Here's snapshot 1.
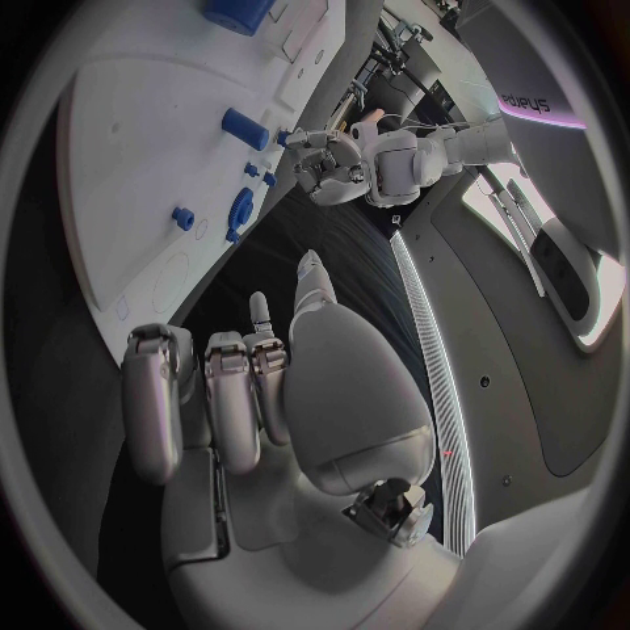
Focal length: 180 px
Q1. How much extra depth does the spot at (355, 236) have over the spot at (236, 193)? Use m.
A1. The offset in depth of the spot at (355, 236) relative to the spot at (236, 193) is 1.79 metres.

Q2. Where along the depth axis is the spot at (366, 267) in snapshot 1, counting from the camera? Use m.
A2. The depth of the spot at (366, 267) in snapshot 1 is 1.77 metres.

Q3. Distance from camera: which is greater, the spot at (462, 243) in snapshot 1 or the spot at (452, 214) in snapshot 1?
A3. Out of the spot at (462, 243) in snapshot 1 and the spot at (452, 214) in snapshot 1, the one further from the camera is the spot at (452, 214) in snapshot 1.

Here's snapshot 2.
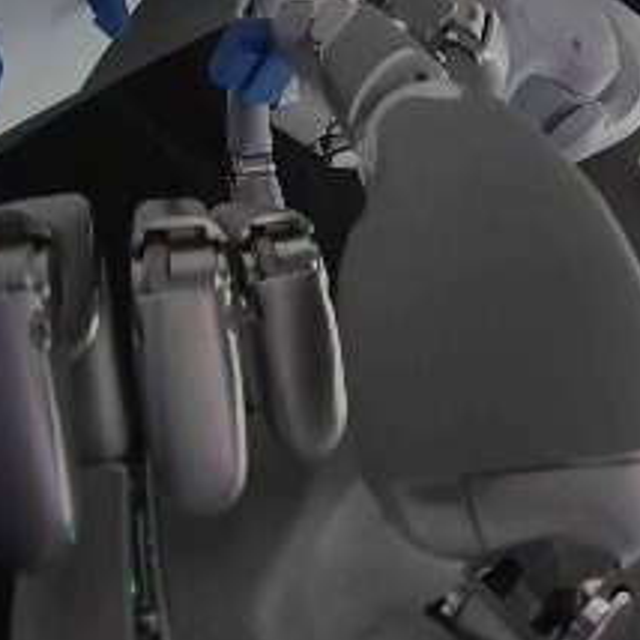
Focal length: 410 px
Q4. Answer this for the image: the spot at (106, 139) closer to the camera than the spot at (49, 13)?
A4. No

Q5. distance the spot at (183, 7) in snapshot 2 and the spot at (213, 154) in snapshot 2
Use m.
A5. The actual distance between the spot at (183, 7) in snapshot 2 and the spot at (213, 154) in snapshot 2 is close to 0.63 metres.

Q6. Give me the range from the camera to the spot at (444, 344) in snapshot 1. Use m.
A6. The distance between the lens and the spot at (444, 344) in snapshot 1 is 1.46 metres.

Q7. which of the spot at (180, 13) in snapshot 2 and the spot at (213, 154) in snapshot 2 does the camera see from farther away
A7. Checking the spot at (180, 13) in snapshot 2 against the spot at (213, 154) in snapshot 2, the farther from the camera turns out to be the spot at (213, 154) in snapshot 2.

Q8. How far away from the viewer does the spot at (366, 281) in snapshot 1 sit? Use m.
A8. The camera is separated from the spot at (366, 281) in snapshot 1 by 1.61 metres.

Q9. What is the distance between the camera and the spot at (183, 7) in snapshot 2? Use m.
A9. In camera coordinates, the spot at (183, 7) in snapshot 2 has a depth of 0.31 metres.

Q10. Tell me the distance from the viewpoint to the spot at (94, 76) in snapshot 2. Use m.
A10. The depth of the spot at (94, 76) in snapshot 2 is 0.28 metres.

